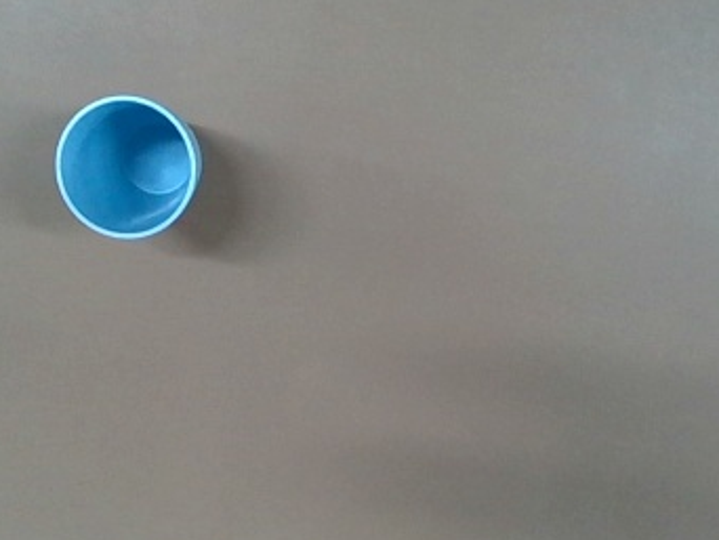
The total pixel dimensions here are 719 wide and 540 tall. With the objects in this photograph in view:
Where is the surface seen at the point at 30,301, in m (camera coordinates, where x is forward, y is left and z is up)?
(0.551, 0.230, -0.022)

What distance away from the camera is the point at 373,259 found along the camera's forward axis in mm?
563

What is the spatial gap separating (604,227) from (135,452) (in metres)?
0.365

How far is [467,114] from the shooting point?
552 millimetres

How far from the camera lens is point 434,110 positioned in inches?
21.66

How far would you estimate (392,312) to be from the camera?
0.570 metres

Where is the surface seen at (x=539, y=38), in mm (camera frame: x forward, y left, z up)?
(548, -116, 151)

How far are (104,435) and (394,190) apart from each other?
0.270 metres

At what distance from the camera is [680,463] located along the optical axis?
60.2cm

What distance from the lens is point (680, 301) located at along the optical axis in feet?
1.912

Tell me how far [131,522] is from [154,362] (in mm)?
124

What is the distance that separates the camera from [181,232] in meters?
0.551

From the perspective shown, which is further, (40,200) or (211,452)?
(211,452)

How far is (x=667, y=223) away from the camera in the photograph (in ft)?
1.881

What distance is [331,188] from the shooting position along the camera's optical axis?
55.4 centimetres

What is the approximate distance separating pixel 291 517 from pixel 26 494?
7.70 inches

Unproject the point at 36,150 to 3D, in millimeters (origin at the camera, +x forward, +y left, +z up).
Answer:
(536, 218, 81)

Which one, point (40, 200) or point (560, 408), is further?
point (560, 408)

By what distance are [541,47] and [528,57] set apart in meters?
0.010

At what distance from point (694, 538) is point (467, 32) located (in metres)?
0.402

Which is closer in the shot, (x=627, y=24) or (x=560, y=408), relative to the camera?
(x=627, y=24)
